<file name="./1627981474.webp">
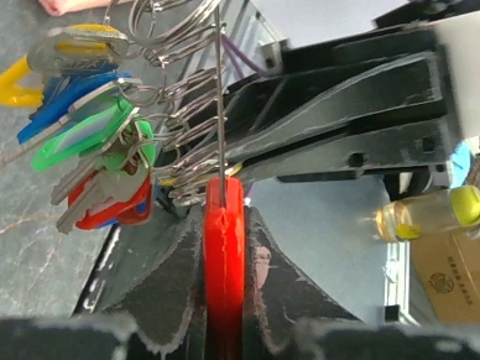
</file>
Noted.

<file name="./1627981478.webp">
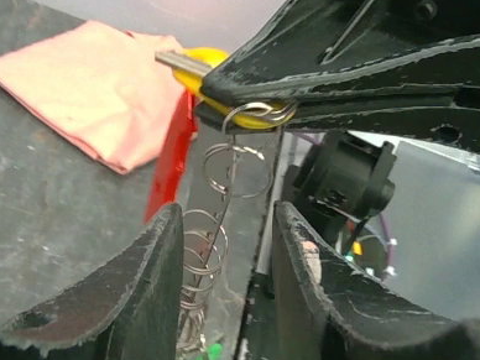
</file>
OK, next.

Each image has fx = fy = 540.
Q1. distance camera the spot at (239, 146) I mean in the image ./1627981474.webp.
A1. 0.235 metres

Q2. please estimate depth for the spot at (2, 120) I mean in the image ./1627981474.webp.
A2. 0.441 metres

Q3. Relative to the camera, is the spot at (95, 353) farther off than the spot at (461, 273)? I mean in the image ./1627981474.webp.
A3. nope

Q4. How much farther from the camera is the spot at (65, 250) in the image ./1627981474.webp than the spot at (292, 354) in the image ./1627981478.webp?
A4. 0.355 metres

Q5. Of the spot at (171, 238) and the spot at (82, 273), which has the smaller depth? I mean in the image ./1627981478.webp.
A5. the spot at (171, 238)

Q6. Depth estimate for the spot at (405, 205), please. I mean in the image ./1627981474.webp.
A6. 0.921 metres

